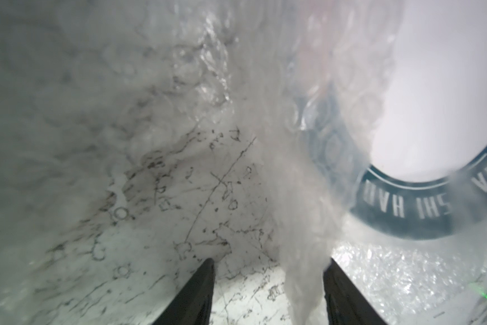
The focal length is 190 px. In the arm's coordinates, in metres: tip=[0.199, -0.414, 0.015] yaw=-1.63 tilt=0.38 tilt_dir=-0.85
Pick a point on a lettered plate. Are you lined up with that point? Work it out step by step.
Lettered plate: at (427, 105)
Where the gripper would land: (262, 259)
Offset right in the image ~ 0.079 m
Offset up in the image ~ 0.074 m
Image right, in the arm's axes = (cos(yaw), sin(yaw)) = (cos(-1.63), sin(-1.63)) = (-0.059, -0.998)
Image up, in the arm's axes = (-sin(yaw), cos(yaw)) = (0.998, -0.059)
Move = offset right * image right + offset up * image up = 0.079 * (-0.059, -0.998) + 0.074 * (0.998, -0.059) = (0.069, -0.083) m
Target = tip + move = (0.199, -0.414) + (0.069, -0.083) = (0.268, -0.497) m
Length of the move = sqrt(0.069**2 + (-0.083)**2) = 0.108 m
Lined up (within 0.02 m)? 0.108 >= 0.02, so no
